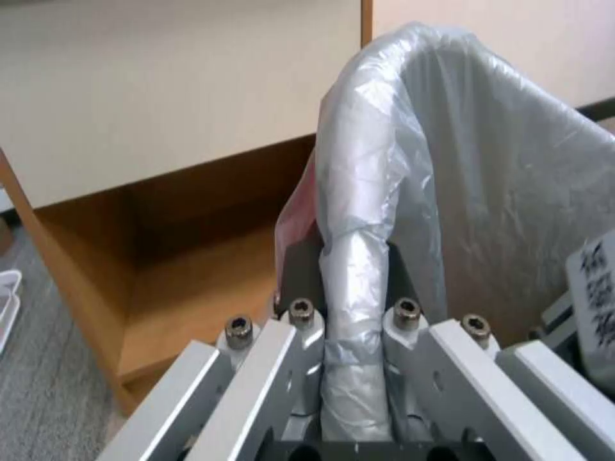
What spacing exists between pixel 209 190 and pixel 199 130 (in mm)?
362

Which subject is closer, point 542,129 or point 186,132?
point 542,129

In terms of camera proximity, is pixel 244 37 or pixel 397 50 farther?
pixel 244 37

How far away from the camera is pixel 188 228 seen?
65.8 centimetres

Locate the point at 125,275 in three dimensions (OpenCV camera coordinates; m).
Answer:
(-0.310, 0.055, 0.528)

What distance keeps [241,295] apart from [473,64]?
0.45 metres

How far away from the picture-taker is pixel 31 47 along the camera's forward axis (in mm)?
253

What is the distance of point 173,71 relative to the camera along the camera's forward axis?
0.965 feet

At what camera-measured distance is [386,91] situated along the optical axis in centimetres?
10.2

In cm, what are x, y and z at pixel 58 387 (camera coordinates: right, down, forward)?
(-41.3, 19.3, 51.4)

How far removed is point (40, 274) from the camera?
0.71 meters

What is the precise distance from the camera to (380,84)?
4.02 inches

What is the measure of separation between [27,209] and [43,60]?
0.389ft

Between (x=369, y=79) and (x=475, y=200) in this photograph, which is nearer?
(x=369, y=79)

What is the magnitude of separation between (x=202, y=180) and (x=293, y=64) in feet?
1.30

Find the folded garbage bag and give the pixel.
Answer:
(366, 212)

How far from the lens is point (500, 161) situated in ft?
0.46

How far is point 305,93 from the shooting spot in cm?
34.5
